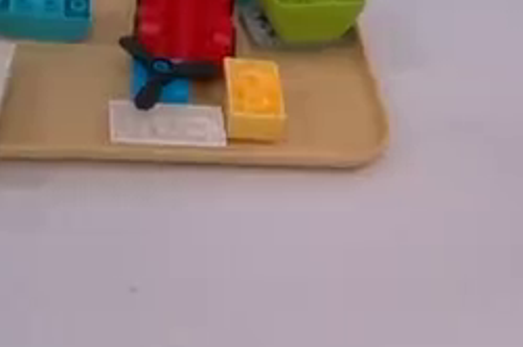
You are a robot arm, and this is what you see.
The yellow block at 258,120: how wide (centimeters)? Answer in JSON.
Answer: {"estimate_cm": 3.2}
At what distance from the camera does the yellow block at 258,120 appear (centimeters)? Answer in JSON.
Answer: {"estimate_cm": 46.8}
